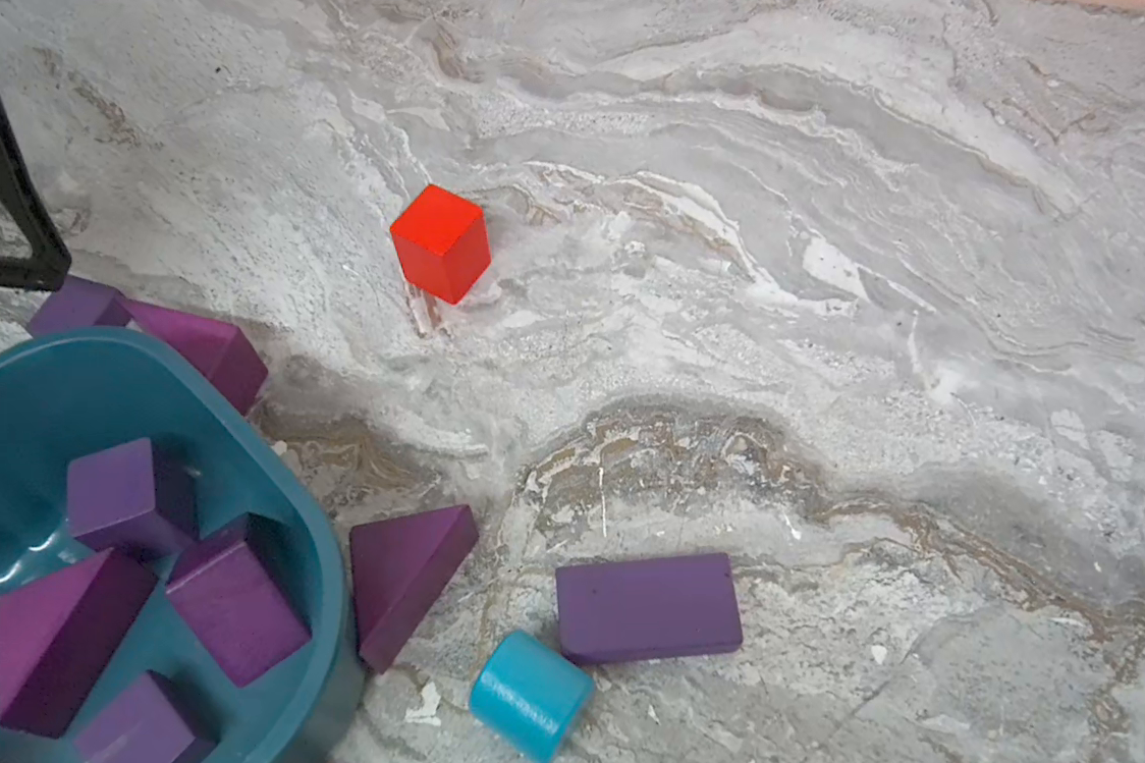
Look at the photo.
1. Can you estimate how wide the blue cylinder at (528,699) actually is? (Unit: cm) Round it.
3 cm.
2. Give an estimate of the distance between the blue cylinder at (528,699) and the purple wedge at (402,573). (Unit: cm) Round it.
6 cm.
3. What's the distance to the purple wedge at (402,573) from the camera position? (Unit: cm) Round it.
23 cm.
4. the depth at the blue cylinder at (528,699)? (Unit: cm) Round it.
21 cm.
